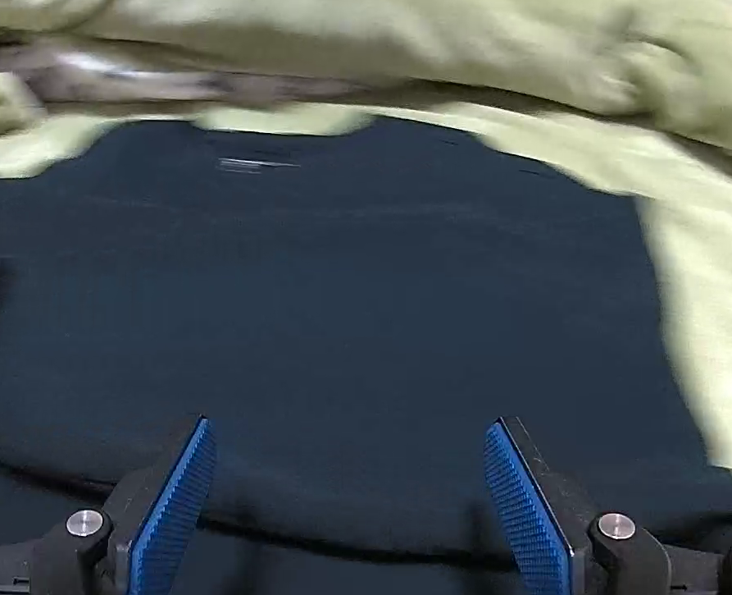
Does the camera see the surface at 229,507 from a shorter distance than the surface at 34,141?
Answer: Yes
dist the surface at 34,141 to the surface at 365,55 (cm)?
Answer: 36 cm
Find how much deeper the surface at 289,226 is than the surface at 207,526 in this image. I need it in cm.
Answer: 13 cm
Identify whichever of the surface at 365,55 and the surface at 451,493 lies farther from the camera.
Answer: The surface at 365,55
Find the distance between the surface at 223,536 and the camera. I need it in cm.
Answer: 16 cm
distance the surface at 451,493 and the surface at 207,526
I need it in cm.
Answer: 9 cm
